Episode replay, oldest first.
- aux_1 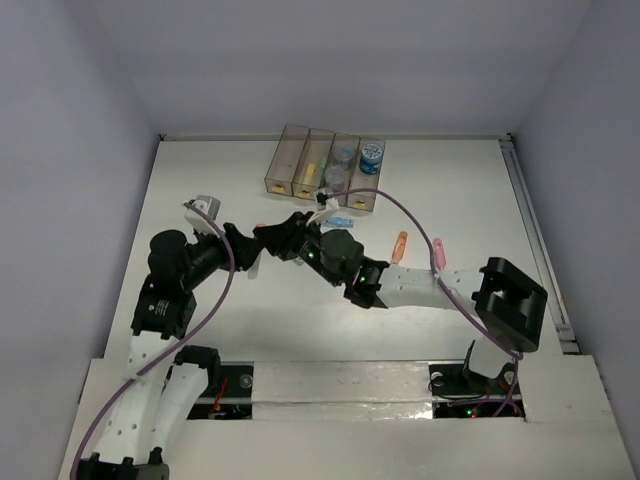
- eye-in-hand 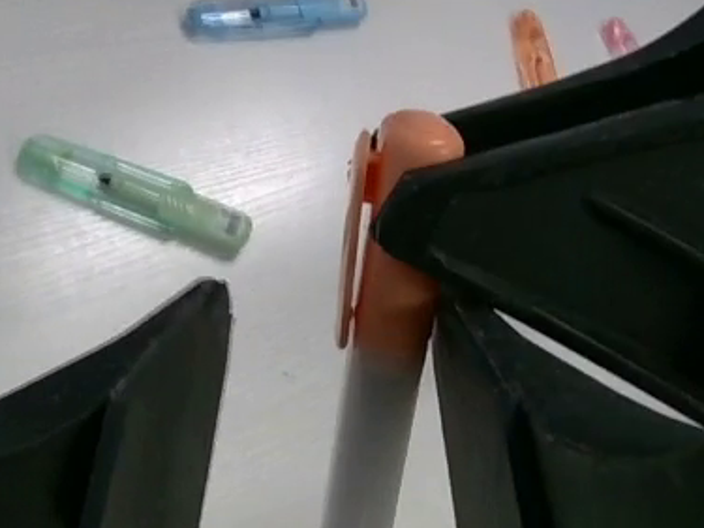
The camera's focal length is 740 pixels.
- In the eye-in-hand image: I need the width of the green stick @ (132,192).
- 3.1 centimeters
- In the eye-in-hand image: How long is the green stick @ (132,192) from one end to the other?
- 12.0 centimeters
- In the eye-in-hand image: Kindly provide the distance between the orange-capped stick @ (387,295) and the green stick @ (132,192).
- 26.6 centimeters
